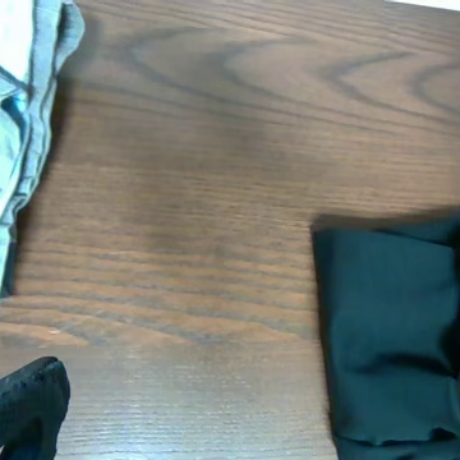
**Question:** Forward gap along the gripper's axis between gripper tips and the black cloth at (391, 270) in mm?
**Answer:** 214 millimetres

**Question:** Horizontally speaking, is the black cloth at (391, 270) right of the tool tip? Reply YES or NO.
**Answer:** YES

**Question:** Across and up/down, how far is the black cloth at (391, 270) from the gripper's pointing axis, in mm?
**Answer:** 100 millimetres right and 103 millimetres down

